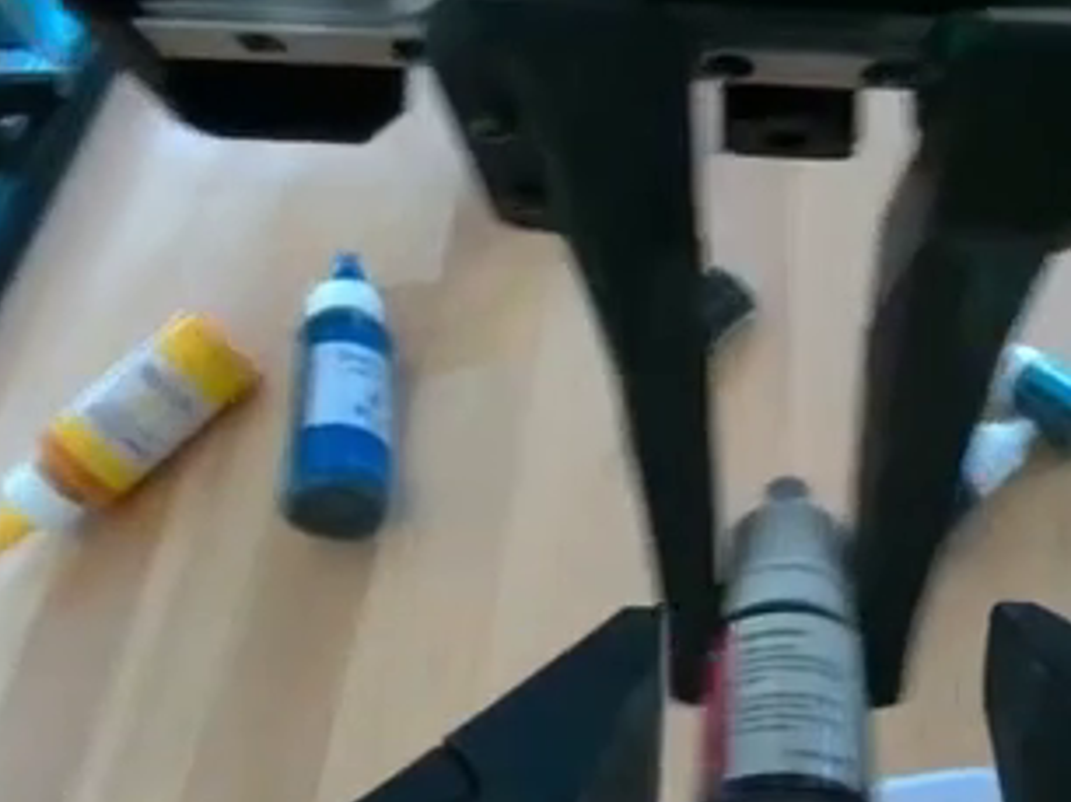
Width of the blue bottle at 341,390 greater than 20 mm? Format: JSON
Answer:
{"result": true}
Report the depth value at the orange-yellow bottle at 183,376. Use millimeters. Format: JSON
Answer:
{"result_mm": 422}
